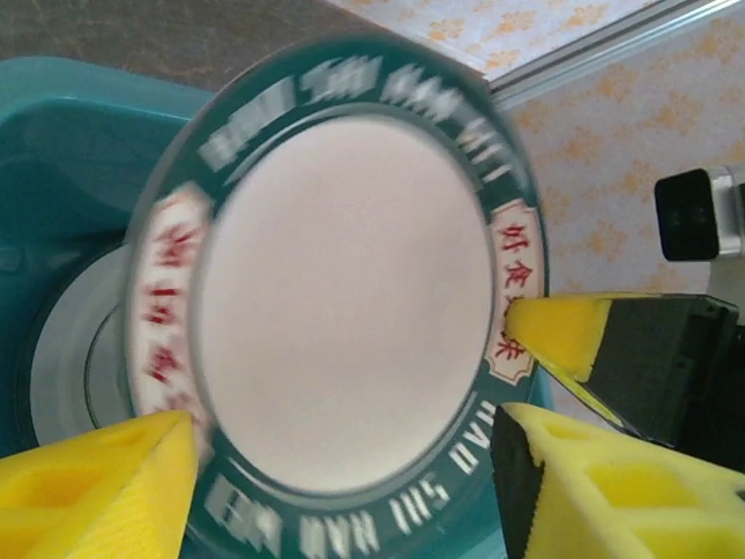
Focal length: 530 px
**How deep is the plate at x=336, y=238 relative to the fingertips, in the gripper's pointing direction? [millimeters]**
105 millimeters

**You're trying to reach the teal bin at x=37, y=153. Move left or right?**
Left

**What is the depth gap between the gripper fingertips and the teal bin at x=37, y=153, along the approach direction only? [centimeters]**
12 centimeters

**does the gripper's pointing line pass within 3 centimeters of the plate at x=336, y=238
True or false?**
True

